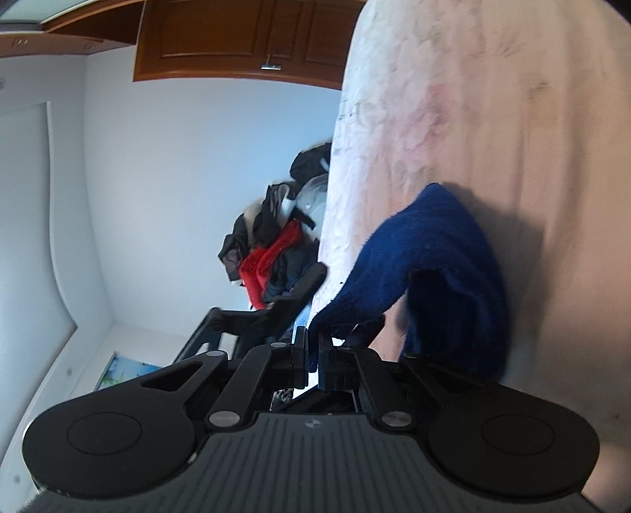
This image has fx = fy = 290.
> Find a blue knit garment. Give the pixel, then the depth in millimetres. It may not be in the frame, in which case answer 'unknown'.
438,252, 94 mm
